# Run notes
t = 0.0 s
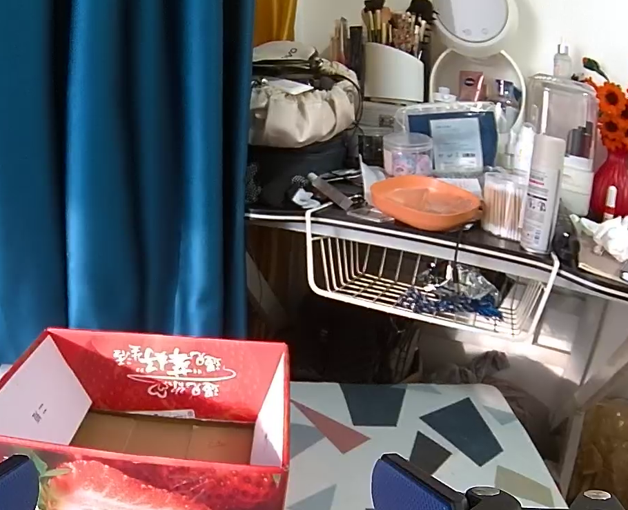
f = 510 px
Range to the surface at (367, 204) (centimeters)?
75 centimeters
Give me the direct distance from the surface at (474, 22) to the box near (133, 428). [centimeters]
97 centimeters
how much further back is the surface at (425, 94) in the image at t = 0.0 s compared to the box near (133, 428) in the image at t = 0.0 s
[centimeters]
44 centimeters
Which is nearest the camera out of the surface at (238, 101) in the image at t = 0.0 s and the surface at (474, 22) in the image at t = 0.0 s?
the surface at (238, 101) in the image at t = 0.0 s
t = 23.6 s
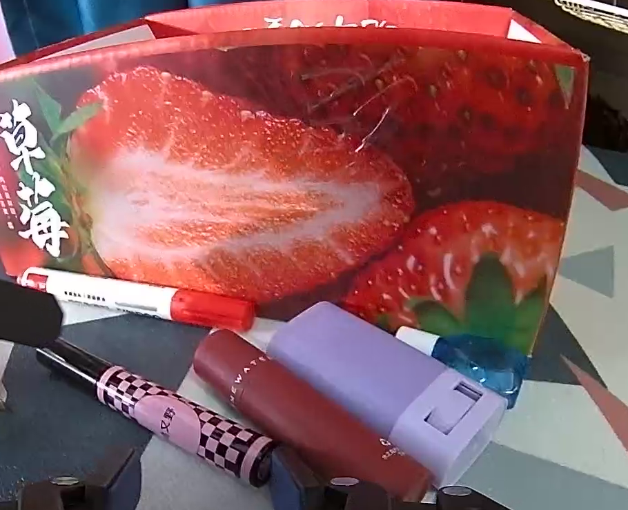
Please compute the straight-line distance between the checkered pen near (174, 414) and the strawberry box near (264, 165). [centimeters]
10 centimeters
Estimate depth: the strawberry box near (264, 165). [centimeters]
19 centimeters
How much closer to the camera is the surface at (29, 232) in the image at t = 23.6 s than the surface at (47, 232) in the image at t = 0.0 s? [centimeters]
37 centimeters
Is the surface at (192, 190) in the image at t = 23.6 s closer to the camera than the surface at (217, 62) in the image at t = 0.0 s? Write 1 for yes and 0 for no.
1
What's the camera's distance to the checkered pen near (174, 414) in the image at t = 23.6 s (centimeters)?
16 centimeters
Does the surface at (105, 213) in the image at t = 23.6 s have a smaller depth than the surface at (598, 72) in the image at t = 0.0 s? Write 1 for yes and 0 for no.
1
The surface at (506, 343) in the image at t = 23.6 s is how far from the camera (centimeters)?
20 centimeters
